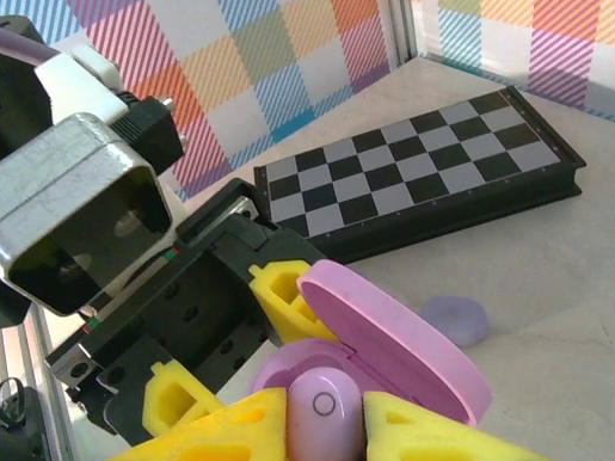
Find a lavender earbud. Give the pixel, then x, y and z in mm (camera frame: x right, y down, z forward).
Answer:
[324,430], at (3, 35, 81)

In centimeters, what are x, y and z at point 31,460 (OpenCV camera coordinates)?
(-26.5, 22.1, 44.7)

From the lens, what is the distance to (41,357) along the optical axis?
565 mm

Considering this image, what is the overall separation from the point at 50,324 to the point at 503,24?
733mm

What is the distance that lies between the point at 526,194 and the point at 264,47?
0.446 metres

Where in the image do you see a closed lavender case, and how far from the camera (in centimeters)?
(455, 320), 41.2 centimeters

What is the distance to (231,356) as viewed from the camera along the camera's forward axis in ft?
0.637

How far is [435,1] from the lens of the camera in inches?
29.14

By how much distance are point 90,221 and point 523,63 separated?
0.695 meters

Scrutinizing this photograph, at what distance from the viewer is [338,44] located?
2.594 ft

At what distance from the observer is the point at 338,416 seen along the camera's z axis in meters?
0.082

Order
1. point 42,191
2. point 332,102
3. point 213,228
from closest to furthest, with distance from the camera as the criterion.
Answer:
point 42,191, point 213,228, point 332,102

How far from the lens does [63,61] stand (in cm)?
13.5

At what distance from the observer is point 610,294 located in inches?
16.33

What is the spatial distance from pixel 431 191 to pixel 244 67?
373 millimetres

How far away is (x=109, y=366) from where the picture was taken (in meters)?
0.154

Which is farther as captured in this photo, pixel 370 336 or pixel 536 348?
pixel 536 348

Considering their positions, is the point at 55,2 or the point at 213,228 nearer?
the point at 213,228

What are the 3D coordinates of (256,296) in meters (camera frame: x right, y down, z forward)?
(-0.018, 0.023, 0.163)
